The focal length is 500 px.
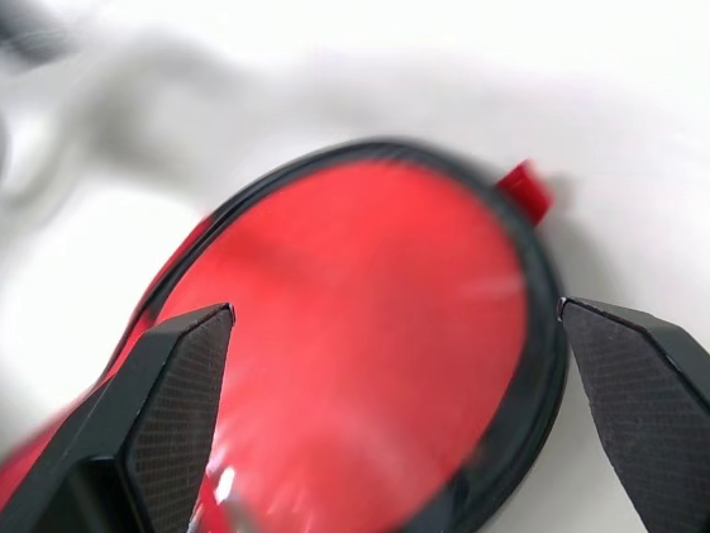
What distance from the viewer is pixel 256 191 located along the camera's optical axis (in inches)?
8.86

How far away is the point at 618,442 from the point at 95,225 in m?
0.284

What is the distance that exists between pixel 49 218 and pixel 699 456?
331 millimetres

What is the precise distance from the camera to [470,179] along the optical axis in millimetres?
186

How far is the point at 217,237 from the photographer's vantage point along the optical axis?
22.1cm

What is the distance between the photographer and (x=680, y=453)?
68 mm

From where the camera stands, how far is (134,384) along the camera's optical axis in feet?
0.219

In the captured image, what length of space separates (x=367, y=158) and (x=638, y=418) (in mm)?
153

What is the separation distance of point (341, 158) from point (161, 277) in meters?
0.098

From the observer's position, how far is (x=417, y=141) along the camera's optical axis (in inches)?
9.05

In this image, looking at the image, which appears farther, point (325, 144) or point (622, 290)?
point (325, 144)

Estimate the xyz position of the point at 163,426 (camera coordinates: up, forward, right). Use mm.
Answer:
(-22, 67, -26)

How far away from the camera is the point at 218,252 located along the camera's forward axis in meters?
0.217

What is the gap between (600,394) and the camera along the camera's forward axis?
91mm

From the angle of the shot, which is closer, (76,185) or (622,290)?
(622,290)

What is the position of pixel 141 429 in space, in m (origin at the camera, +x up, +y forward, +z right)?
(-0.020, 0.061, -0.026)

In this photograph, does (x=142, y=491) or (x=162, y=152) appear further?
(x=162, y=152)

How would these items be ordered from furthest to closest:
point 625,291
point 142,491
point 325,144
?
point 325,144, point 625,291, point 142,491

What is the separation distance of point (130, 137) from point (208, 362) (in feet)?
0.841

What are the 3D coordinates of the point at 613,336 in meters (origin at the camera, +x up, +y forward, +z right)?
(-0.012, 0.087, 0.044)

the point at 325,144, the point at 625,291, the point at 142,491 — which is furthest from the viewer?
the point at 325,144

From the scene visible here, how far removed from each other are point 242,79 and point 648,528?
282mm

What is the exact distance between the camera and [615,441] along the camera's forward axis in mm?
86
